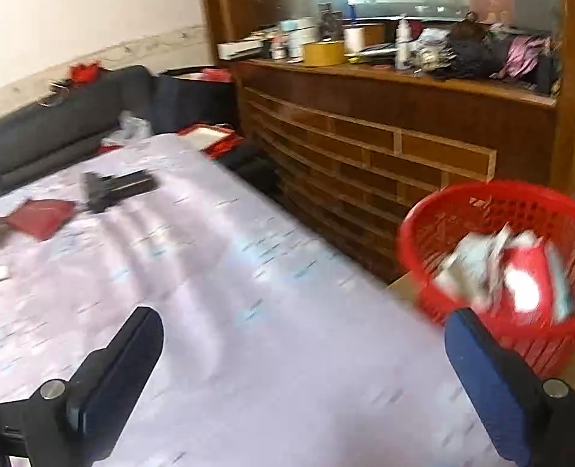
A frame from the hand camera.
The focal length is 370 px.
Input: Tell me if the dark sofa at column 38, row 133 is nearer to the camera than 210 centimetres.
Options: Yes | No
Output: Yes
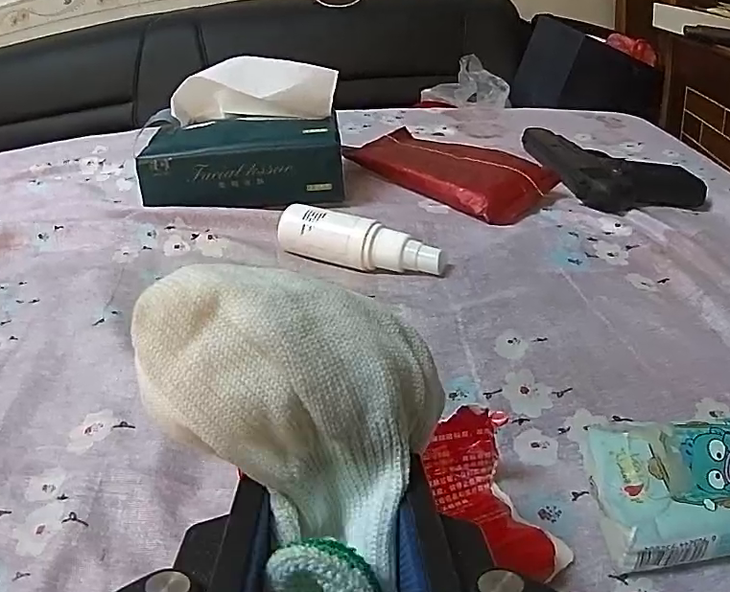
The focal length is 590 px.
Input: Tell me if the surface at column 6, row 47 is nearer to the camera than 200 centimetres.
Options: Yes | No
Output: Yes
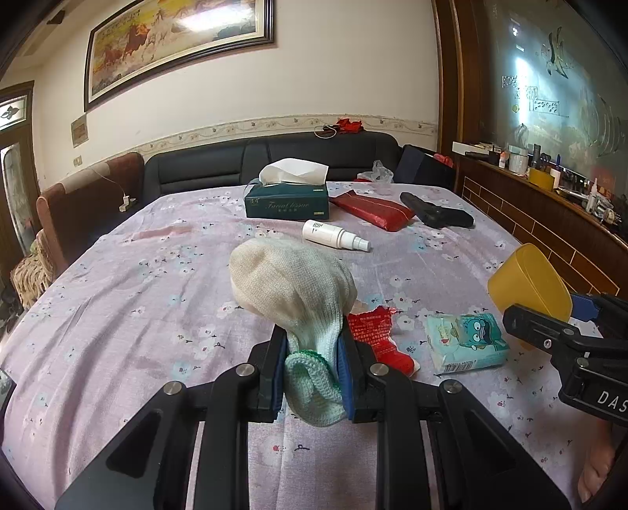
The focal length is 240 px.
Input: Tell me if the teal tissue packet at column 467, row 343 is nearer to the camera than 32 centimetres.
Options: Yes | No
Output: Yes
